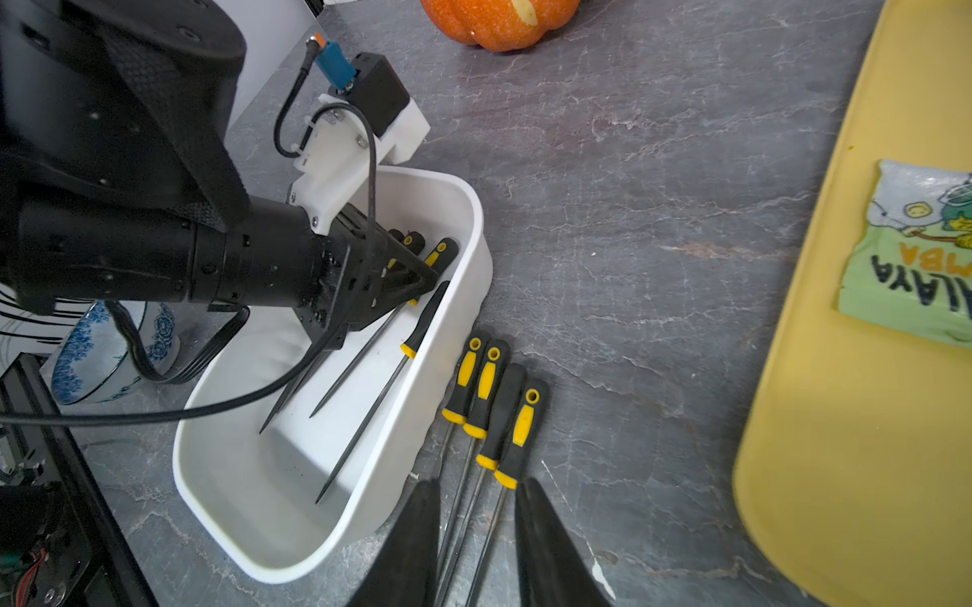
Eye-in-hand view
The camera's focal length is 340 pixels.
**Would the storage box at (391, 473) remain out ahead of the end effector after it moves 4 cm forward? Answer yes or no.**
Yes.

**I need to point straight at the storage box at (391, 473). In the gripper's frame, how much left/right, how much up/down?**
Left: 5.0 cm and down: 8.2 cm.

